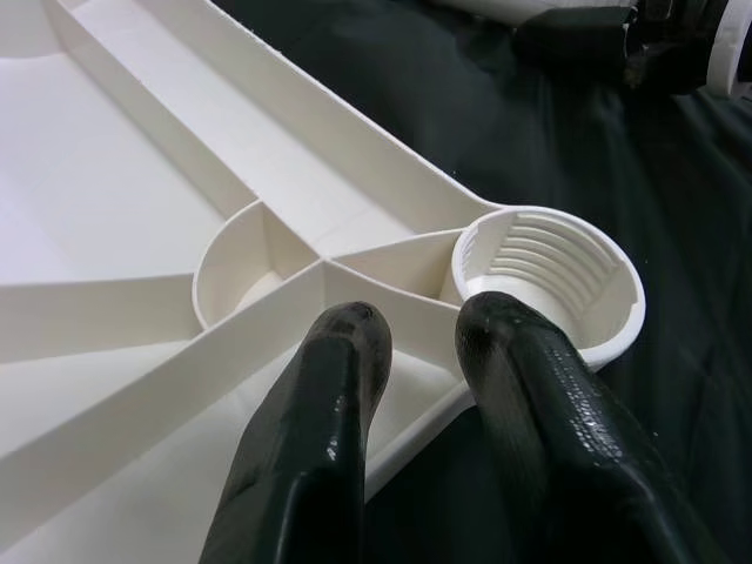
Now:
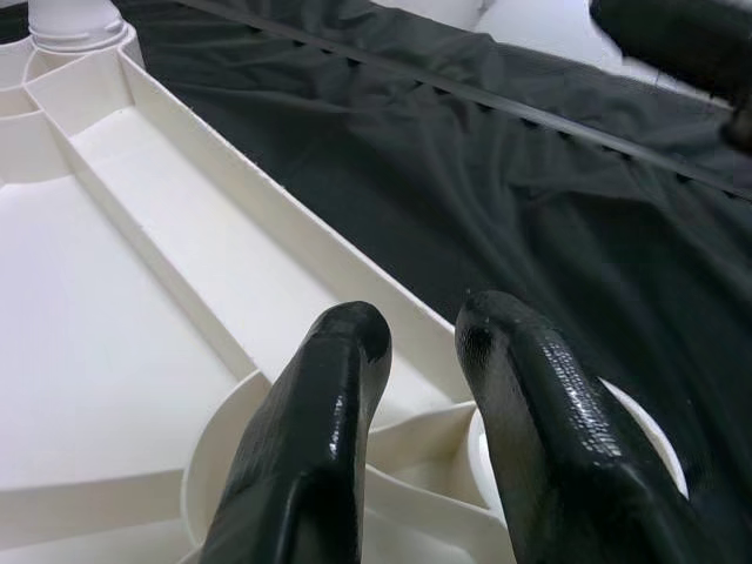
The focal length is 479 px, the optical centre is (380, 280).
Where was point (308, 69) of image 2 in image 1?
out of view
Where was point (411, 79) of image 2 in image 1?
out of view
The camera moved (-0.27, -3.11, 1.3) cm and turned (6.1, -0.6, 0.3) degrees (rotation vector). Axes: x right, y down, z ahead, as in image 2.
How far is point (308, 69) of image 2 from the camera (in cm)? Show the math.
Match in image 1: out of view, so can't triangulate
Depth ~ 35.6 cm
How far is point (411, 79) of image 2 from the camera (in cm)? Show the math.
Match in image 1: out of view, so can't triangulate
Depth ~ 35.5 cm
